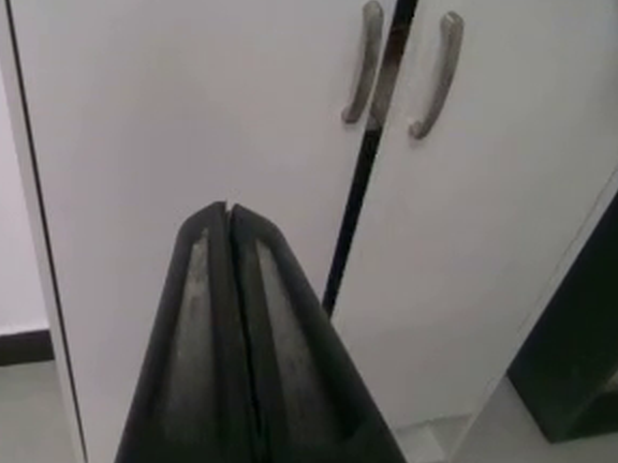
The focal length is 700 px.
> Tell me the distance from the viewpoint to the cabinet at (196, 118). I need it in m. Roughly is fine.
The cabinet at (196, 118) sits about 0.46 metres away.
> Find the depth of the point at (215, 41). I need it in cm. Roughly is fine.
Its depth is about 43 centimetres.
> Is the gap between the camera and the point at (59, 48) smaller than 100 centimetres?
yes
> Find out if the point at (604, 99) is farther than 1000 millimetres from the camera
no
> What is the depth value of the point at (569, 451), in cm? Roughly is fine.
The point at (569, 451) sits about 105 centimetres away.
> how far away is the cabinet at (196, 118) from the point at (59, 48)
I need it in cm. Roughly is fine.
I'd say 10 centimetres.
